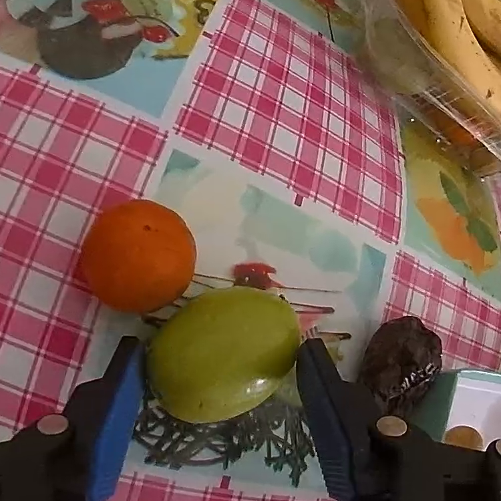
> Does the right side of the frame lie nearer to the dark wrinkled fruit at [404, 365] than the left side does?
yes
> To set a sponge in the same half of the image as the dark wrinkled fruit at [404, 365], should the robot put it in the right or left half?
right
